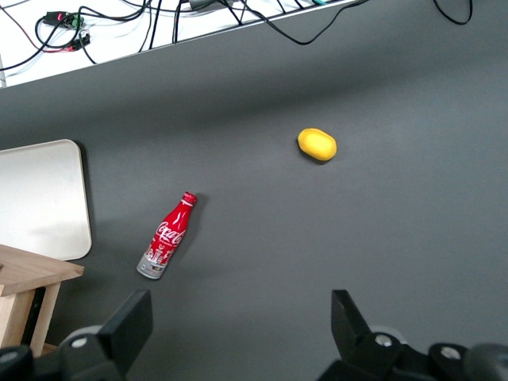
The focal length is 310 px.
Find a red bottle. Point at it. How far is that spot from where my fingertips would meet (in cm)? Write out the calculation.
Where the fingertips would meet: at (238, 296), depth ~ 15.5 cm
Red bottle: at (171, 229), depth ~ 62.2 cm
Forward = object depth - fingertip depth = 62.2 - 15.5 = 46.7 cm
Right of the fingertips ~ -16.5 cm
Down from the fingertips ~ 2.6 cm
Distance = sqrt(forward**2 + right**2 + down**2) = sqrt(46.7**2 + (-16.5)**2 + 2.6**2) = 49.6 cm
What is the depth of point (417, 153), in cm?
63.8
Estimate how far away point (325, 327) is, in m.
0.635
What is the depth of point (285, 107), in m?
0.661
